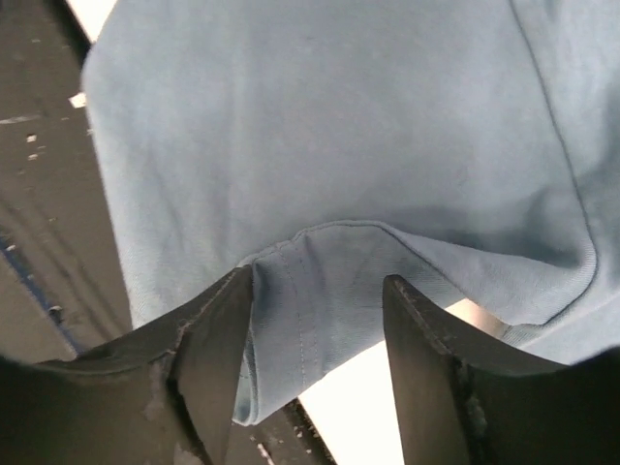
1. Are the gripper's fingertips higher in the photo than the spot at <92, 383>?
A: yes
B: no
A
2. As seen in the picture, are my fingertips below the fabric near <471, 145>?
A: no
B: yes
B
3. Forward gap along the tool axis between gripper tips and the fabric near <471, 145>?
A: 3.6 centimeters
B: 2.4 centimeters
A
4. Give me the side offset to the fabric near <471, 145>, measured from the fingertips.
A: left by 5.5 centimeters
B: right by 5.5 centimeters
B
